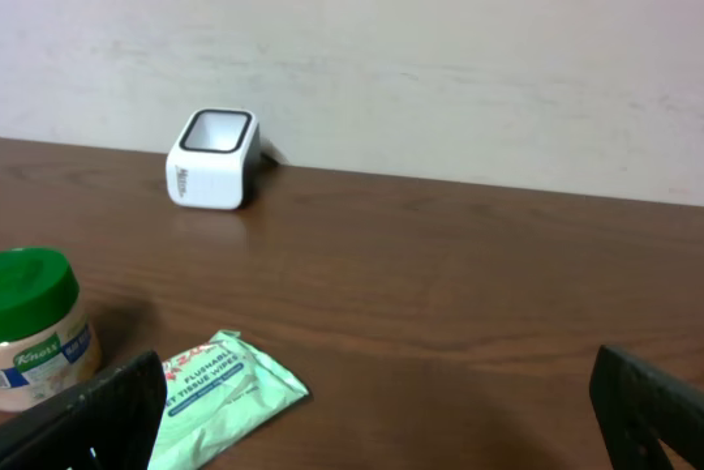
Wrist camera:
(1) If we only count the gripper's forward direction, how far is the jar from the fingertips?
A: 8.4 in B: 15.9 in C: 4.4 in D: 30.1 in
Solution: C
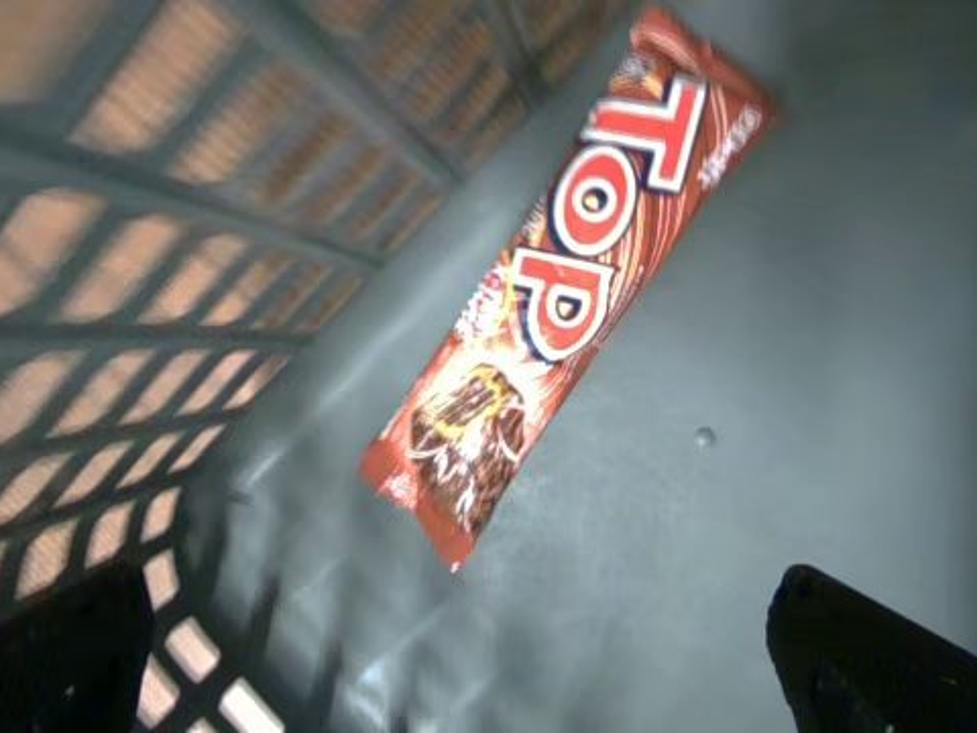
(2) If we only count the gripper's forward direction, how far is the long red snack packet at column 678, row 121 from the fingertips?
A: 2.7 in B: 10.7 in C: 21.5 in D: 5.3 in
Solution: D
